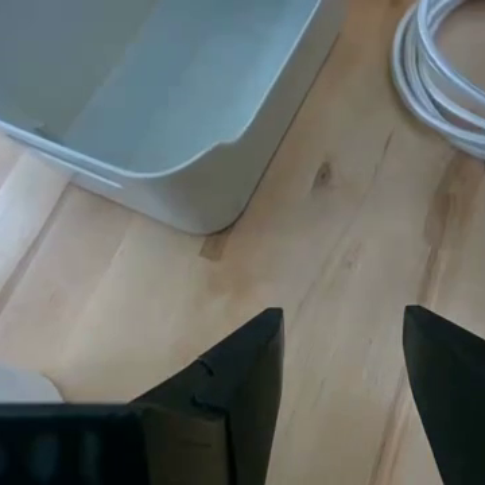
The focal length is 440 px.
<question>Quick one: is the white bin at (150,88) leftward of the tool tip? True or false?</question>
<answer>True</answer>
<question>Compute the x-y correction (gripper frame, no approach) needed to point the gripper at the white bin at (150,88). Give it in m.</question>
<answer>To center the white bin at (150,88) on the tool axis, the gripper moves 0.106m to the left and 0.056m up.</answer>
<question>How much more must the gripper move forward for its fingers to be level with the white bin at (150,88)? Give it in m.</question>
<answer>The approach-axis offset between the TCP and the white bin at (150,88) is 0.195m.</answer>
